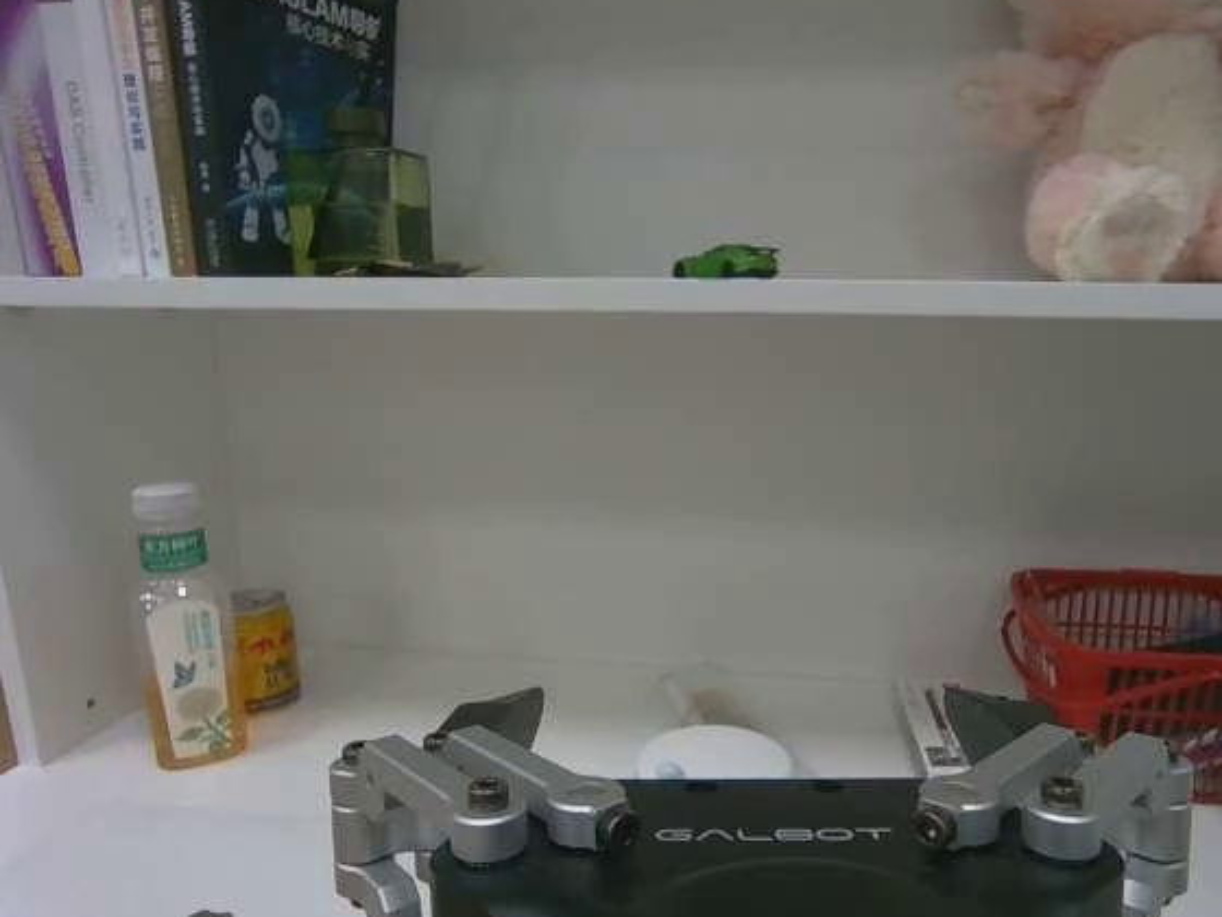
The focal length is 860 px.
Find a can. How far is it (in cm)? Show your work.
Position in the image: (269, 669)
Opposite edges: (258, 590), (273, 707)
Apparent span = sqrt((273 - 258)^2 + (707 - 590)^2) = 118 px
Physical span: about 9.6 cm
Distance = focal length * physical span / apparent span = 860 * 9.6 / 118 = 70.0 cm
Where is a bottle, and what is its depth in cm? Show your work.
Position in the image: (182, 603)
Opposite edges: (163, 485), (204, 764)
Apparent span = sqrt((204 - 163)^2 + (764 - 485)^2) = 282 px
Physical span: about 20.4 cm
Distance = focal length * physical span / apparent span = 860 * 20.4 / 282 = 62.2 cm
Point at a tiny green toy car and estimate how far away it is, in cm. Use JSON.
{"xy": [729, 260], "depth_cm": 56.8}
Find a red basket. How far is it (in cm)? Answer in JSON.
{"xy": [1074, 616], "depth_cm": 72.1}
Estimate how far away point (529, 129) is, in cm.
69.6
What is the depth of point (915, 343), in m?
0.692
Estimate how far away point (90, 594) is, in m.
0.655
